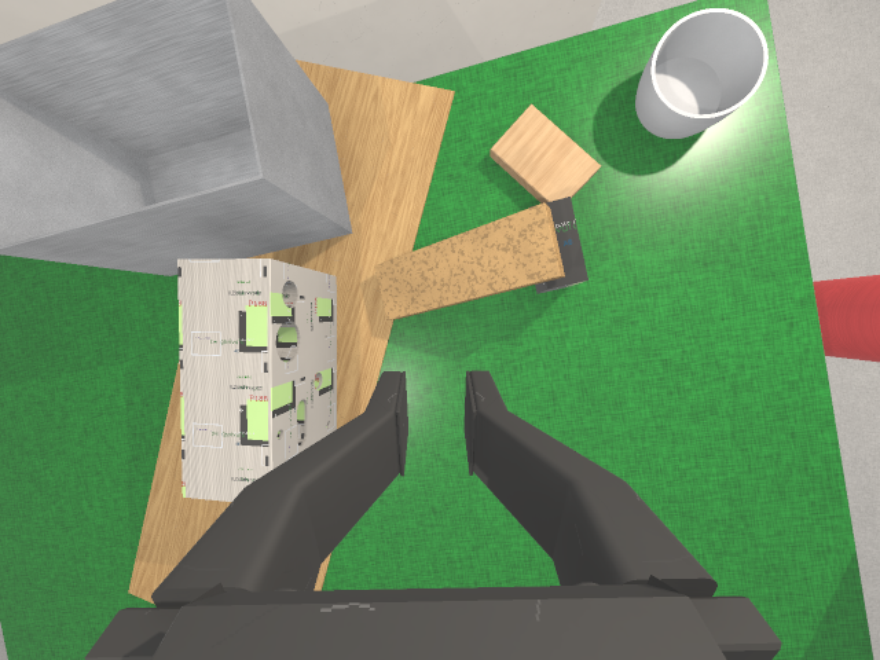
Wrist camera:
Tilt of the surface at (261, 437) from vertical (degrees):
90
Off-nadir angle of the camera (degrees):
8
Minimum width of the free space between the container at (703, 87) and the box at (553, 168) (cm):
5
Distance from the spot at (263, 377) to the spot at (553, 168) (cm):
29
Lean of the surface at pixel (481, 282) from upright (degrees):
68
